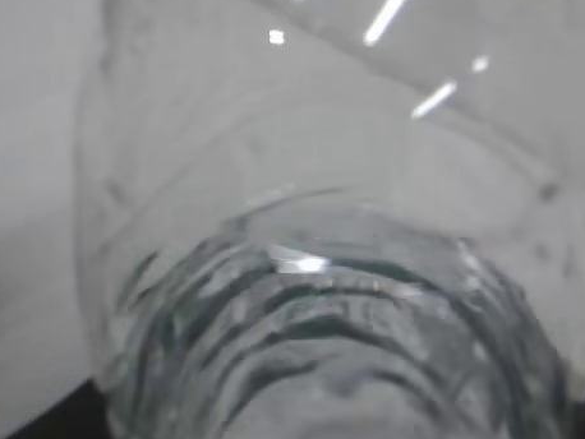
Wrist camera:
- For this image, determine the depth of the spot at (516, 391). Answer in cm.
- 9.0 cm
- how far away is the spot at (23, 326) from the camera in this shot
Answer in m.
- 0.295 m
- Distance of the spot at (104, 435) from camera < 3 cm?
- no
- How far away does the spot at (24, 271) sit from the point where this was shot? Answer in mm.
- 319 mm
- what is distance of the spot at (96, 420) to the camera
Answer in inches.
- 3.2 in
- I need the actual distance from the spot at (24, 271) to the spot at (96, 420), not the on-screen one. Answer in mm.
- 259 mm
